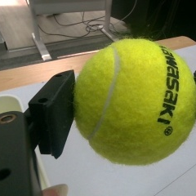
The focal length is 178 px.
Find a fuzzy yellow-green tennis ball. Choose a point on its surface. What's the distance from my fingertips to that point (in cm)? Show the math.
Where the fingertips would meet: pixel (130, 90), depth: about 10.8 cm
Fuzzy yellow-green tennis ball: pixel (136, 99), depth: about 6.5 cm
Ahead = object depth - fingertip depth = 6.5 - 10.8 = -4.3 cm
Right of the fingertips: about 0.0 cm
Down from the fingertips: about 0.5 cm
Distance = sqrt(ahead^2 + right^2 + down^2) = sqrt((-4.3)^2 + 0.0^2 + 0.5^2) = 4.3 cm
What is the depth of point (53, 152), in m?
0.079
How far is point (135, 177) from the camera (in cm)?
26.2
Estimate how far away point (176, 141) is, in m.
0.074
